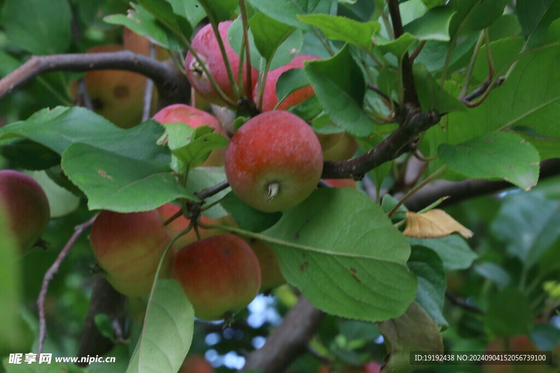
- From this photo, how wide is the green leaf near (344, 256) (centimetres)?
= 6.1
- the tree branch near (384, 146), width
(in centimetres)
= 1.0
- Width across the apple near (273, 161), please. (in centimetres)
= 5.0
- What's the camera depth reading for the tree branch near (384, 146) (centimetres)?
= 39.5
